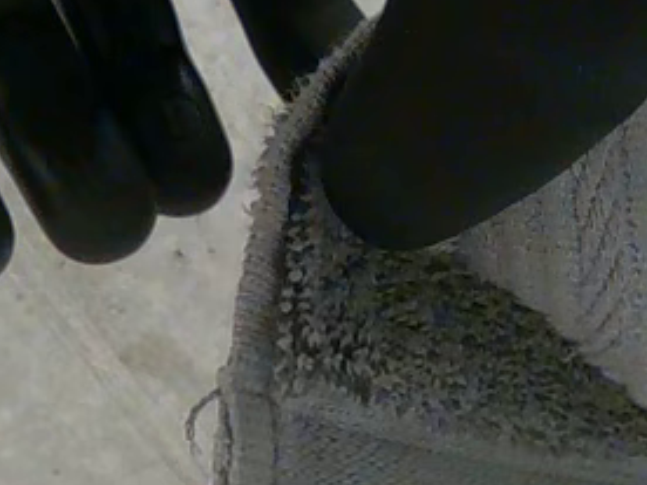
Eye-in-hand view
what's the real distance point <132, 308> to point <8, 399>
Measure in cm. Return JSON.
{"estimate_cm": 11.6}

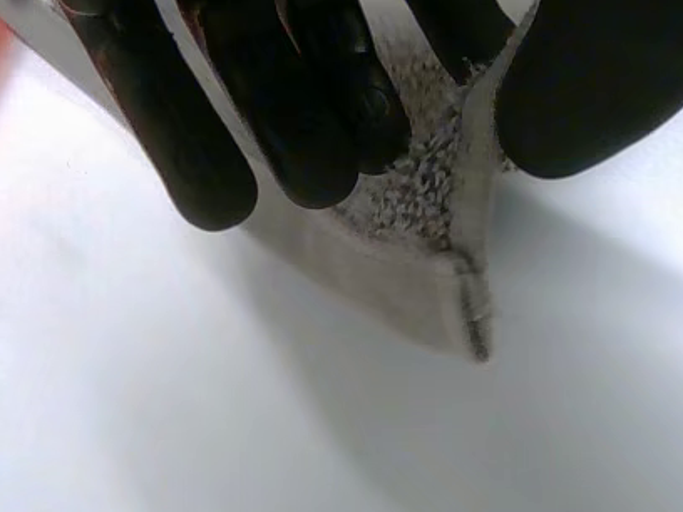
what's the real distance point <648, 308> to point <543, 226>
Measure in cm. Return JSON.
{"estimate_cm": 3.3}

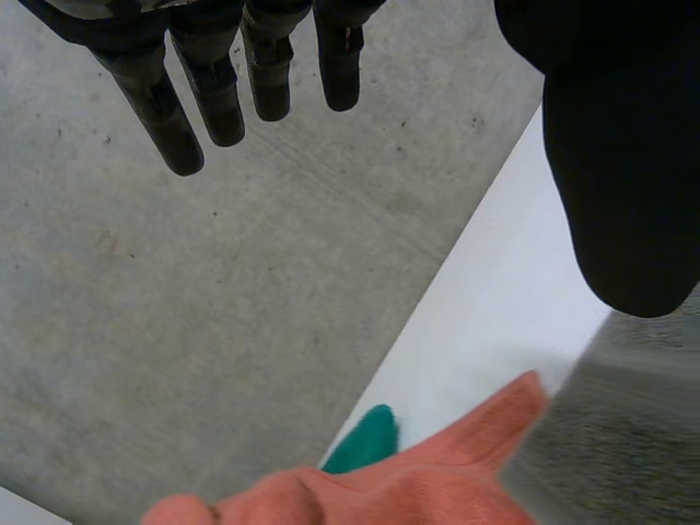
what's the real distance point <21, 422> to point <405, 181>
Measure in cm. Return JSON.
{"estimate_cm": 61.3}

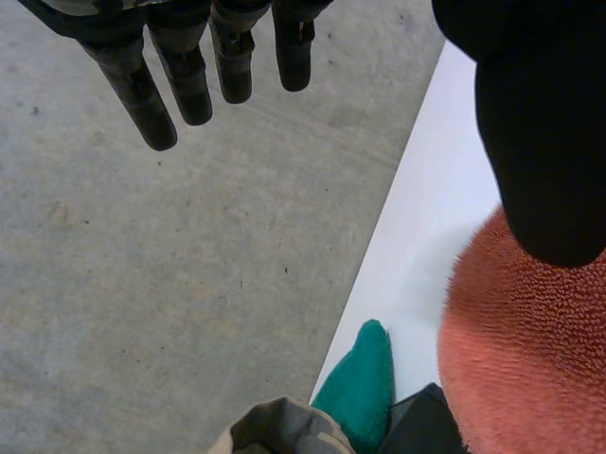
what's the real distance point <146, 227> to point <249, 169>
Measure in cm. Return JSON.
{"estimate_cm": 16.2}

